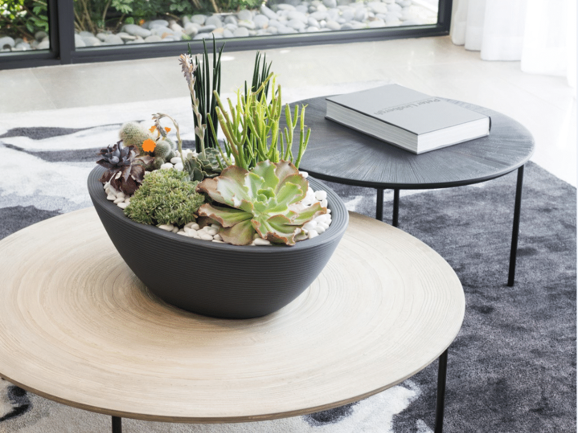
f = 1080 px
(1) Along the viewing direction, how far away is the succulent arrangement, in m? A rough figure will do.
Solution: ~2.2 meters.
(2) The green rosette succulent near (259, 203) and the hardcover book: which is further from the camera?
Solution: The hardcover book.
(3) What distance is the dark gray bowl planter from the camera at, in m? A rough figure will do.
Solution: ~2.0 meters.
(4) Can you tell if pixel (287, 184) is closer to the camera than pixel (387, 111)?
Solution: Yes.
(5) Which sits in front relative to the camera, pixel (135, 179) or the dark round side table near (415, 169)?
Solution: Pixel (135, 179).
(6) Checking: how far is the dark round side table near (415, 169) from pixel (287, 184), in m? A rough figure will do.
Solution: ~0.6 meters.
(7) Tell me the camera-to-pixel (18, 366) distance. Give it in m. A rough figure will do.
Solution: ~2.0 meters.
